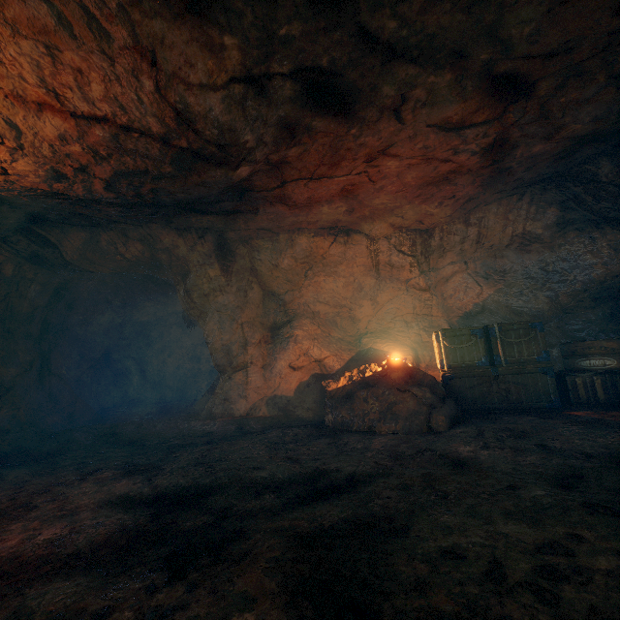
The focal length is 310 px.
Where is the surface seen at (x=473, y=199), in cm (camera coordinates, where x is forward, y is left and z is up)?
(773, -407, 277)

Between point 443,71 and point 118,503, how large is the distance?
6921 millimetres

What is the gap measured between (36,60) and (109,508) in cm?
523

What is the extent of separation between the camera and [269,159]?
202 inches

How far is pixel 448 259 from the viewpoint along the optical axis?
9625mm

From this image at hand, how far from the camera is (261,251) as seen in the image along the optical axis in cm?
937

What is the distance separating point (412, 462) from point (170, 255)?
772cm

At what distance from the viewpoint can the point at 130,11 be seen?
10.1 ft

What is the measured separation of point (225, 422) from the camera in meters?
7.97

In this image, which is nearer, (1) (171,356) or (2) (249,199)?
(2) (249,199)

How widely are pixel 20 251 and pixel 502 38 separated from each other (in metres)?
10.3

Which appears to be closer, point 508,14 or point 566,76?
point 508,14

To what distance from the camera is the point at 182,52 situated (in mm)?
3307

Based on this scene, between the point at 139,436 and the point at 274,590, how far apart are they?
733 cm

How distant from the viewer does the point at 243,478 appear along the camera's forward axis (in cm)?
408

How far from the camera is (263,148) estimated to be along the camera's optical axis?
465 centimetres

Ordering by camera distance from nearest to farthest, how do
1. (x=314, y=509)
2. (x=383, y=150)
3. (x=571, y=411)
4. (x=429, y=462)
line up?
(x=314, y=509), (x=429, y=462), (x=383, y=150), (x=571, y=411)

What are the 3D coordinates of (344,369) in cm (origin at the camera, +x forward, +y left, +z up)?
(962, -107, -185)

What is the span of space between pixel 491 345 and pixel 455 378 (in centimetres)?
103

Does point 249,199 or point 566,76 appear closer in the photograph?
point 566,76

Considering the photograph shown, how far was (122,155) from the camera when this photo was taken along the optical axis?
4.54 m

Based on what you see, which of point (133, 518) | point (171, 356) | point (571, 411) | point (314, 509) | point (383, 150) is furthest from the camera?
point (171, 356)

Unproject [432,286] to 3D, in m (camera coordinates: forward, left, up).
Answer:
(9.81, -3.88, 0.75)
